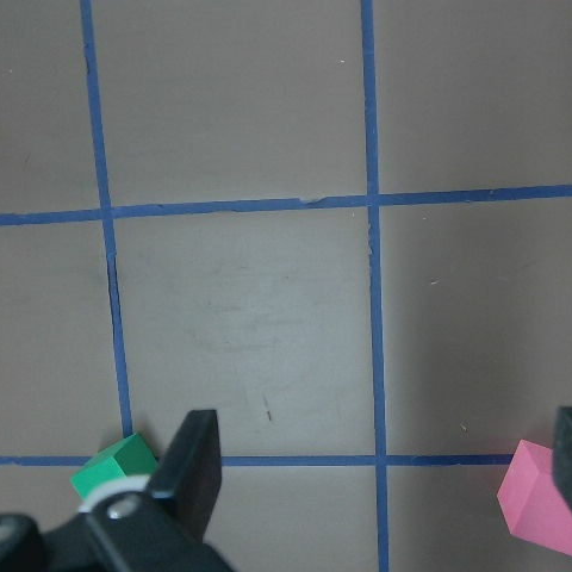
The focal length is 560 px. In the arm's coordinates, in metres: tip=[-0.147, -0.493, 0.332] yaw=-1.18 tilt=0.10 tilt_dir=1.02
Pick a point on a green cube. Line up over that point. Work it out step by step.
Green cube: pixel (128, 458)
Spot straight below the gripper: (390, 280)
Gap right in the picture ≈ -0.237 m
Gap up in the picture ≈ -0.155 m
Picture right, in the arm's axes = (cos(yaw), sin(yaw)) = (cos(-1.18), sin(-1.18)) = (0.381, -0.925)
Picture up, in the arm's axes = (-sin(yaw), cos(yaw)) = (0.925, 0.381)
Move = gap right × picture right + gap up × picture up = -0.237 × (0.381, -0.925) + (-0.155) × (0.925, 0.381) = (-0.234, 0.160) m
New position = tip + move = (-0.147, -0.493) + (-0.234, 0.160) = (-0.381, -0.333) m
Length of the move = √((-0.234)² + 0.160²) = 0.283 m
Already lined up (within 0.02 m)? 0.283 ≥ 0.02, so no
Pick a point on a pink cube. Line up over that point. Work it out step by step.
Pink cube: pixel (539, 515)
Spot straight below the gripper: (390, 280)
Gap right in the picture ≈ 0.118 m
Gap up in the picture ≈ -0.184 m
Picture right, in the arm's axes = (cos(yaw), sin(yaw)) = (cos(-1.18), sin(-1.18)) = (0.381, -0.925)
Picture up, in the arm's axes = (-sin(yaw), cos(yaw)) = (0.925, 0.381)
Move = gap right × picture right + gap up × picture up = 0.118 × (0.381, -0.925) + (-0.184) × (0.925, 0.381) = (-0.125, -0.179) m
New position = tip + move = (-0.147, -0.493) + (-0.125, -0.179) = (-0.272, -0.672) m
Length of the move = √((-0.125)² + (-0.179)²) = 0.218 m
Already lined up (within 0.02 m)? 0.218 ≥ 0.02, so no
